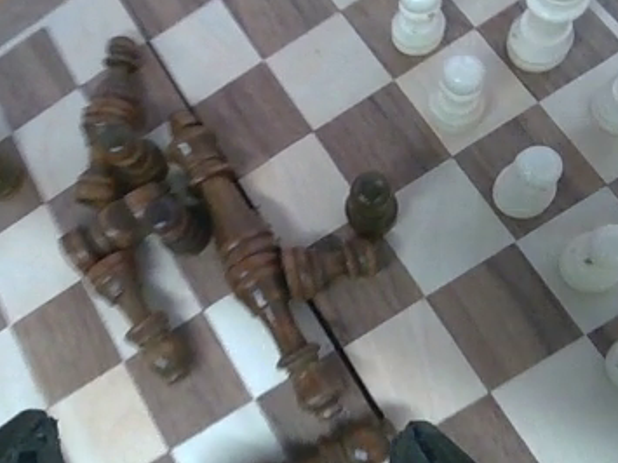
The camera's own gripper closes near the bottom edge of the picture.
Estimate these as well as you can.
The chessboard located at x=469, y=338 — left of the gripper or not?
Nope
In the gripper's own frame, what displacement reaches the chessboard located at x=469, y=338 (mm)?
Move 66 mm to the right, 46 mm down and 83 mm forward.
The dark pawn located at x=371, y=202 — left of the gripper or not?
Nope
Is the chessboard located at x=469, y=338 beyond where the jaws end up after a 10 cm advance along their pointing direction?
Nope
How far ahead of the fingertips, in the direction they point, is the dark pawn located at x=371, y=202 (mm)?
Estimated 91 mm.
